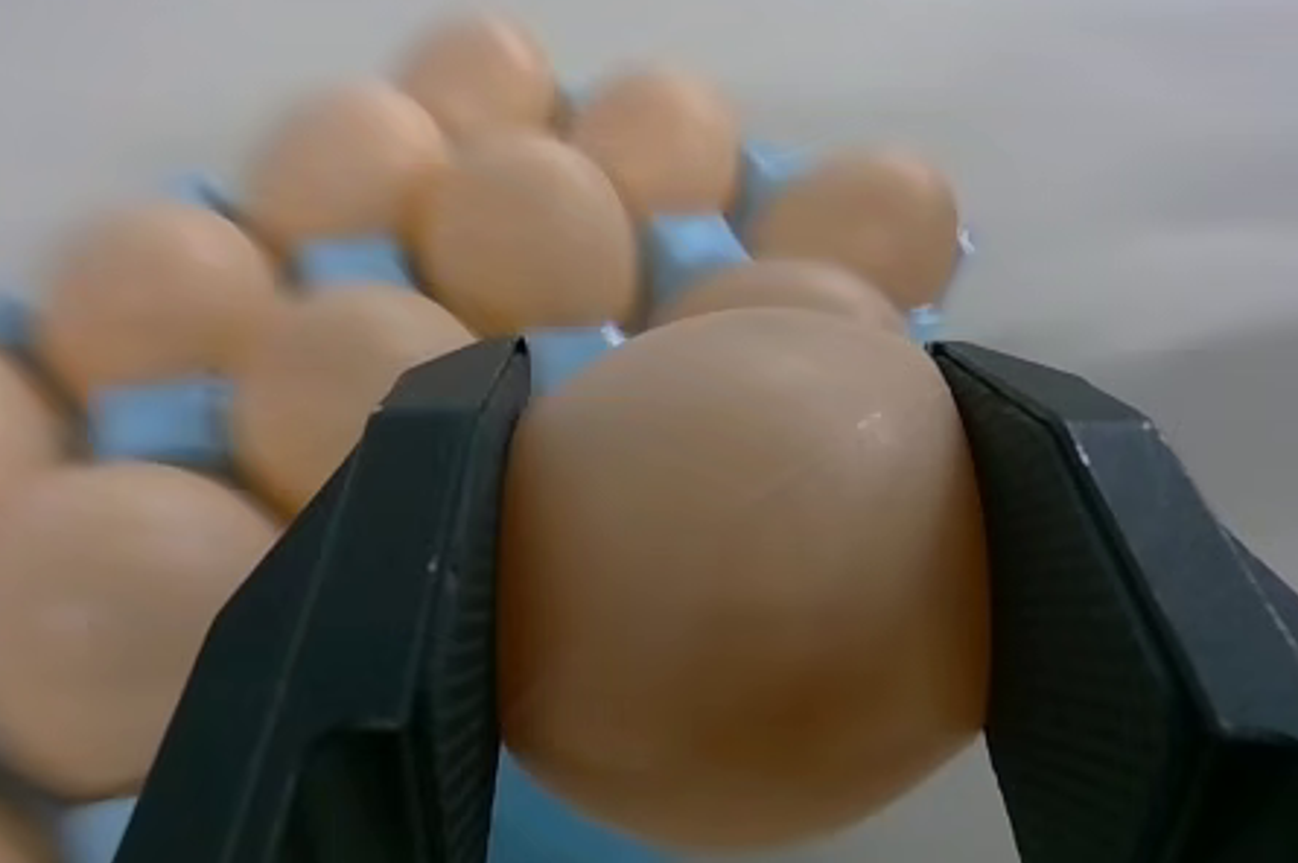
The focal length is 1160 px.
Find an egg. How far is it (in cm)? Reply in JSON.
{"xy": [742, 575], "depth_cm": 7.9}
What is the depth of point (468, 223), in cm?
19.7
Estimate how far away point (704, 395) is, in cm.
8.6
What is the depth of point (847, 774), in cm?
7.9
